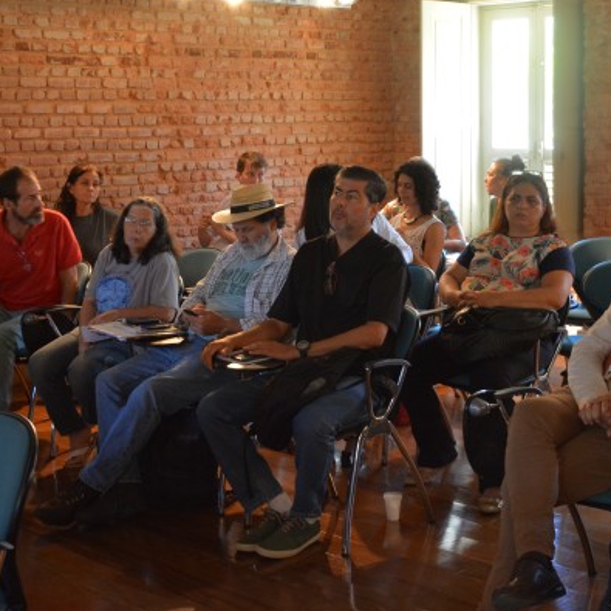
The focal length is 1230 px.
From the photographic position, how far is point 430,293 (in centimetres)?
607

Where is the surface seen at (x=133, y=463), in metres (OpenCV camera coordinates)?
(-0.74, 0.68, 5.39)

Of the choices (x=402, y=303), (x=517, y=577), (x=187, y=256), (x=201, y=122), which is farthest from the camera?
(x=201, y=122)

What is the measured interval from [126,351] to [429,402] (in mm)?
1441

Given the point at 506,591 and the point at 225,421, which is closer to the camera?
the point at 506,591

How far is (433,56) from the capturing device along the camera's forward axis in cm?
1035

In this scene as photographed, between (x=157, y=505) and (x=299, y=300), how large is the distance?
1.15 m

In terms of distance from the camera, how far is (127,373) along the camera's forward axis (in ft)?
18.1

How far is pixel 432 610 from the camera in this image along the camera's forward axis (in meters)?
4.31

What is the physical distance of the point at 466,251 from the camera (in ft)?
19.1

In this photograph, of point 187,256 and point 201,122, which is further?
point 201,122

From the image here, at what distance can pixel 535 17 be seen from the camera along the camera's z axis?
10780 mm

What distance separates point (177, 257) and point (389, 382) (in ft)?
5.43

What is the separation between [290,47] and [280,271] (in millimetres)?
5238

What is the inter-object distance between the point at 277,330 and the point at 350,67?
5.99 meters

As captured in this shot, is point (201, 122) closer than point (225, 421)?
No

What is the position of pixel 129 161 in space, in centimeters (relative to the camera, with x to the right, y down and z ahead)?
(-132, -108, 926)

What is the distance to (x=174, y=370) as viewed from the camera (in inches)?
210

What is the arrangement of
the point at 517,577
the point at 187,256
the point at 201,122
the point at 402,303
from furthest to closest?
the point at 201,122, the point at 187,256, the point at 402,303, the point at 517,577

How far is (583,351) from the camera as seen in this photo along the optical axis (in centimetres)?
432

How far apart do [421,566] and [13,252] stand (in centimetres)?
316

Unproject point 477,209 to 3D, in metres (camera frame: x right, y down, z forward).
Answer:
(1.53, -0.85, 10.92)

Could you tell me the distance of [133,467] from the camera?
5404 mm
